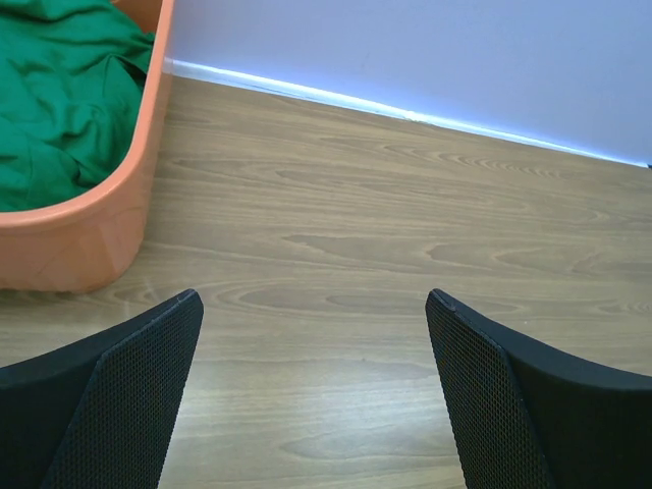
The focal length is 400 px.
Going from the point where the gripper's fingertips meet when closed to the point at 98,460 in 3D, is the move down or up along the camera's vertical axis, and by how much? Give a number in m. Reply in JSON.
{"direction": "down", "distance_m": 0.027}

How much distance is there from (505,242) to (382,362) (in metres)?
0.273

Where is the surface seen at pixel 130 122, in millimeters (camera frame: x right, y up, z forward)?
(-189, 121, 378)

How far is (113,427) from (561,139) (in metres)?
0.827

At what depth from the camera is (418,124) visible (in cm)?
63.4

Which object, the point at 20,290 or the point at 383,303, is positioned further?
the point at 383,303

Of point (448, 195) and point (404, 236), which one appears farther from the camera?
point (448, 195)

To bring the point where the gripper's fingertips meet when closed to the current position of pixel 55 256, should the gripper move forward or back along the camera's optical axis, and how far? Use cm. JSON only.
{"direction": "forward", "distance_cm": 12.8}

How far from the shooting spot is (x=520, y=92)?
24.64 inches

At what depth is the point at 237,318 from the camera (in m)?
0.408

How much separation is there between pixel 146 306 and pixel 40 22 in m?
0.296

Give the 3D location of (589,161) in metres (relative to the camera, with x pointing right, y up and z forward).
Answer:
(0.482, 0.163, 0.730)

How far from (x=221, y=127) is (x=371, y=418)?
392 mm

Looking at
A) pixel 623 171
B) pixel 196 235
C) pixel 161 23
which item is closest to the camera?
pixel 161 23

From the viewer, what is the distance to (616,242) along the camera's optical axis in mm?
645

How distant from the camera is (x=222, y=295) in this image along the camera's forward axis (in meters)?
0.414

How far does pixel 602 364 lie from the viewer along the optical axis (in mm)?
521

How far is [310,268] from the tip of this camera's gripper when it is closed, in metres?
0.310

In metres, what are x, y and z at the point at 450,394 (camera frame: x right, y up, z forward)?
(0.038, -0.045, 0.124)

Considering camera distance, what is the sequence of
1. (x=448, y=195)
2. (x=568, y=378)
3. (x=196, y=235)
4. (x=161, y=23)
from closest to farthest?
(x=568, y=378) → (x=161, y=23) → (x=196, y=235) → (x=448, y=195)

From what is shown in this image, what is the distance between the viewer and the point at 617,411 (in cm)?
5.2

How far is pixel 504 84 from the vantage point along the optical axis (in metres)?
0.611

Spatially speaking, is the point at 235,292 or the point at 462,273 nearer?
the point at 235,292

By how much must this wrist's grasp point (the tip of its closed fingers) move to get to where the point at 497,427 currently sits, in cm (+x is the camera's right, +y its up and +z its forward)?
(4.5, -2.1, -6.0)

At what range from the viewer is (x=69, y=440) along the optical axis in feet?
0.248

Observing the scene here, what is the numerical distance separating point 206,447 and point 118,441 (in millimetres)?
292

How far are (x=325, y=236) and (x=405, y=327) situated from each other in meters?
0.143
